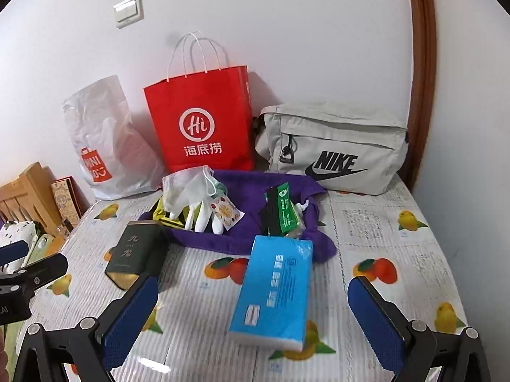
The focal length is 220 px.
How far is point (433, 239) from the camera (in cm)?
35.3
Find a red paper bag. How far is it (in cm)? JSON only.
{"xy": [201, 113], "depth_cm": 45.8}
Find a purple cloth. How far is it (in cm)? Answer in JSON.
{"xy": [247, 187], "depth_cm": 52.7}
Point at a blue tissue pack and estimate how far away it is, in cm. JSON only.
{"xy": [269, 316], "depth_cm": 23.9}
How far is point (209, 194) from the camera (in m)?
0.427
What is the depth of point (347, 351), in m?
0.237
